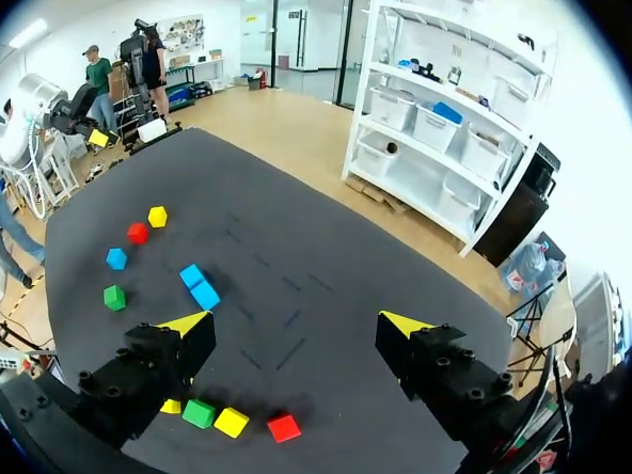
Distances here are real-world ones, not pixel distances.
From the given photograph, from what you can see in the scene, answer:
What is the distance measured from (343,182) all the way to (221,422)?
1723 mm

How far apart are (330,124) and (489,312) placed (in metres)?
2.633

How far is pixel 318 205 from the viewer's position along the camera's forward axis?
1.562 ft

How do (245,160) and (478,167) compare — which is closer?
(245,160)

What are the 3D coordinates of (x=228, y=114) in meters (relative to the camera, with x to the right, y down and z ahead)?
(-1.114, -1.600, 2.476)

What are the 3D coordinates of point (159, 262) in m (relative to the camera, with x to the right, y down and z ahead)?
(-0.284, 0.046, 0.339)

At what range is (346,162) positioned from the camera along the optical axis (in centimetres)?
164.5

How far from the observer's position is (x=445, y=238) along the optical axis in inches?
57.32

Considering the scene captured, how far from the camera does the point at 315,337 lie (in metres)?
0.298

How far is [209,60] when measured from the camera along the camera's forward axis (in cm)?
260.9

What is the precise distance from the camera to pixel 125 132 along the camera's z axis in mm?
1733

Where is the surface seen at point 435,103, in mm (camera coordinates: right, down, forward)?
(875, -963, 1256)

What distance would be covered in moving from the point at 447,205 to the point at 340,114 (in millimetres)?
2134

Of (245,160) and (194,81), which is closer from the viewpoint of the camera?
(245,160)

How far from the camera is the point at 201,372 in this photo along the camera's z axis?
0.238 m

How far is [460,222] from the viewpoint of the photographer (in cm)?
131.0

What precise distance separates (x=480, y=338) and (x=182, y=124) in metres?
3.257

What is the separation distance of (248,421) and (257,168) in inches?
21.22

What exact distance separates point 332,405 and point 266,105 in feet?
11.025

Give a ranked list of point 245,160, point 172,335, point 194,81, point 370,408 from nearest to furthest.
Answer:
point 172,335
point 370,408
point 245,160
point 194,81

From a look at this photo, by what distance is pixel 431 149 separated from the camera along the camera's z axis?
114.7cm

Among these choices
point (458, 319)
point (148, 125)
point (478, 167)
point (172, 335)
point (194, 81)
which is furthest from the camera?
point (194, 81)

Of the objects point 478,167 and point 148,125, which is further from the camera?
point 148,125
